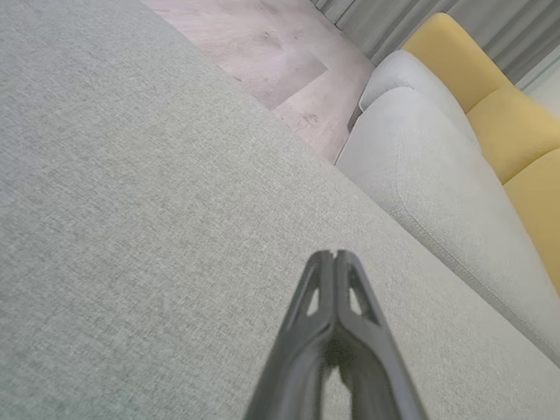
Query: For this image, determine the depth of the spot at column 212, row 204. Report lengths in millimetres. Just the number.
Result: 241
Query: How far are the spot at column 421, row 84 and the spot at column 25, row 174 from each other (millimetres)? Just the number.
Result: 1811
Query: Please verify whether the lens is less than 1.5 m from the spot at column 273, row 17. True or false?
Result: false
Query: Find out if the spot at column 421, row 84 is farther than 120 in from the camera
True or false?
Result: false
